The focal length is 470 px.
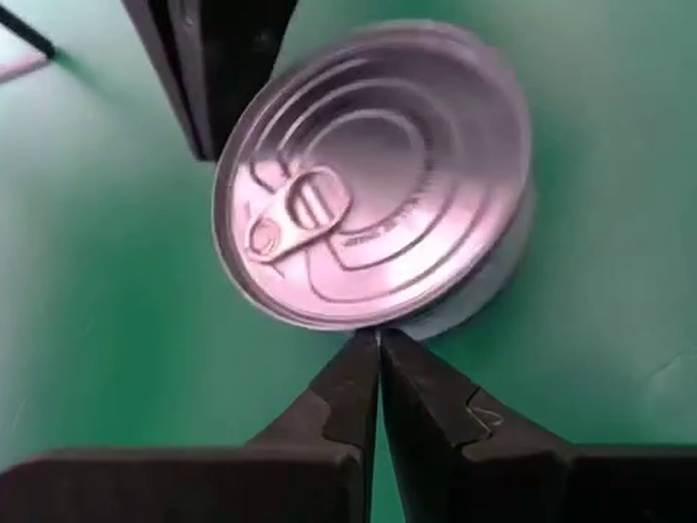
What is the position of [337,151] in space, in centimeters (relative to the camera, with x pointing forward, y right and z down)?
(11.6, -0.3, -2.7)

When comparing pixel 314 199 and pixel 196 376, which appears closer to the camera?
pixel 314 199

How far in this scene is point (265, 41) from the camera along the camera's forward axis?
0.132 m

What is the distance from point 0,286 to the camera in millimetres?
225

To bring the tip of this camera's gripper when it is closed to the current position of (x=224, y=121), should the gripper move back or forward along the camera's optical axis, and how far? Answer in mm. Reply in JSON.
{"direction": "forward", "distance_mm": 25}

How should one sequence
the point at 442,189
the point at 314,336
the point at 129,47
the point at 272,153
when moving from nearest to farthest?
the point at 442,189 < the point at 272,153 < the point at 314,336 < the point at 129,47

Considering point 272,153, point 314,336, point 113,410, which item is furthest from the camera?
point 113,410

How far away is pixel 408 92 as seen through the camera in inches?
4.40

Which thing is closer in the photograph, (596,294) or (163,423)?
(596,294)

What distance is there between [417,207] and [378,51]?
43 mm

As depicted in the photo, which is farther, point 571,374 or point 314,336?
point 314,336

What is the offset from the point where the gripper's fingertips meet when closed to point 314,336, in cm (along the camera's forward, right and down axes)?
(3.7, -1.8, 0.3)

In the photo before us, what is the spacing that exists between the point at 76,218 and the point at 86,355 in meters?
0.069

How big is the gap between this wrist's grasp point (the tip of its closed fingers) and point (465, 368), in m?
0.030

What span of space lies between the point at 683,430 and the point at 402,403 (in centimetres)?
6.8

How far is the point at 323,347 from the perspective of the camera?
144 mm

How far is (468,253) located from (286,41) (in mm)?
139

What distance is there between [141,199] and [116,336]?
5.9cm

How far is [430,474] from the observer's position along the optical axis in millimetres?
68

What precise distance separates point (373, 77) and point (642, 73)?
0.247 ft

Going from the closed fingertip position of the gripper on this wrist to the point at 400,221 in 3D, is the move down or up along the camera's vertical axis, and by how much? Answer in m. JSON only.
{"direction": "up", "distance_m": 0.029}

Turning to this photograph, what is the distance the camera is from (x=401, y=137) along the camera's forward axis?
11.0 cm

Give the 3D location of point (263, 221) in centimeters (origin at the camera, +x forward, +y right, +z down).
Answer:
(11.8, -2.1, -1.0)

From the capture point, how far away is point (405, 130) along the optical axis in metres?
0.110

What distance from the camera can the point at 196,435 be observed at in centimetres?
15.3

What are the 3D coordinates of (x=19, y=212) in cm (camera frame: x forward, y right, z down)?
(23.7, -17.1, -2.5)

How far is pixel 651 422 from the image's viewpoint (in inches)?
4.15
